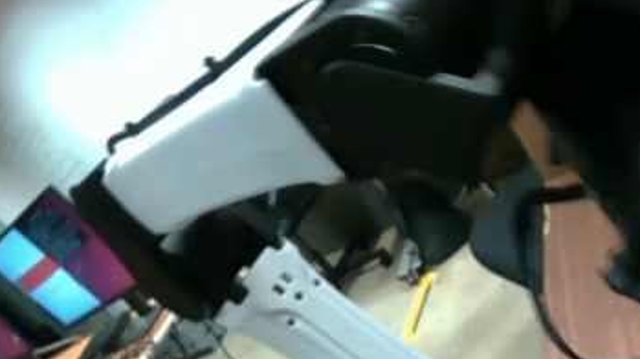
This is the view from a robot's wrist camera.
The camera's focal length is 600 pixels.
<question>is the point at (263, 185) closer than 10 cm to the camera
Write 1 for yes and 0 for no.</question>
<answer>0</answer>
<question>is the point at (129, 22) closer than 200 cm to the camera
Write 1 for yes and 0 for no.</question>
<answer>0</answer>
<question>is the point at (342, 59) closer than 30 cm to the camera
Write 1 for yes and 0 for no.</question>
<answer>1</answer>
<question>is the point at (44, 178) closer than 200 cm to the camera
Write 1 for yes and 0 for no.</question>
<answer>0</answer>
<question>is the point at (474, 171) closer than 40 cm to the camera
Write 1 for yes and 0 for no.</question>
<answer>1</answer>
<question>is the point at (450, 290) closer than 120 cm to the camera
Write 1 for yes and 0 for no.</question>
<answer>0</answer>
